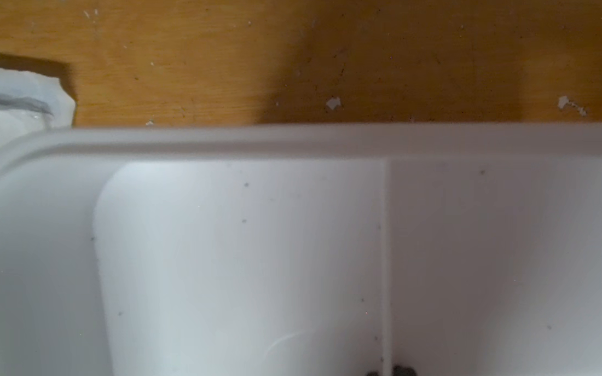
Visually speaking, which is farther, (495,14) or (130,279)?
(495,14)

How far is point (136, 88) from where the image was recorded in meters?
0.21

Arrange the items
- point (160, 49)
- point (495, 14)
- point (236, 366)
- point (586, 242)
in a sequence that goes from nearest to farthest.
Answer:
point (586, 242), point (236, 366), point (495, 14), point (160, 49)

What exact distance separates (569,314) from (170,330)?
0.10 m

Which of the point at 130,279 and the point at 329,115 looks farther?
the point at 329,115

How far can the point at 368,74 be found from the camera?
0.593 ft

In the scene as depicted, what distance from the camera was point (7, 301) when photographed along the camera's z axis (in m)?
0.08

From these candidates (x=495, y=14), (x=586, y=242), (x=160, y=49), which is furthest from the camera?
(x=160, y=49)

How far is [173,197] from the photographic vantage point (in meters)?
0.10

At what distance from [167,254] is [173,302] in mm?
12

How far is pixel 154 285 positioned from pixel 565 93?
190 millimetres

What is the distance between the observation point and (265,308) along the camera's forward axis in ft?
0.32

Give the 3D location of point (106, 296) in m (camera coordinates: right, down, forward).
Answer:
(-0.045, 0.025, 0.102)

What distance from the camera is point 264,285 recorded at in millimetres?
97

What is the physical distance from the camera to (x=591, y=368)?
0.08m

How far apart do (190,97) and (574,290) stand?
18.5cm

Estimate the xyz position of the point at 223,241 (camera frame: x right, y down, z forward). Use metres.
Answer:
(-0.018, 0.012, 0.098)

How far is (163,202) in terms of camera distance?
0.323 feet

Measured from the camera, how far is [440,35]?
6.69 inches

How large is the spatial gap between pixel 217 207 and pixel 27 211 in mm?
34

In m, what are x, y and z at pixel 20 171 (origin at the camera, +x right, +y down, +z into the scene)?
(-0.048, -0.003, 0.078)

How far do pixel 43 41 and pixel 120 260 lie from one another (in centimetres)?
16.1

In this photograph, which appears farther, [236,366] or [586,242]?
[236,366]
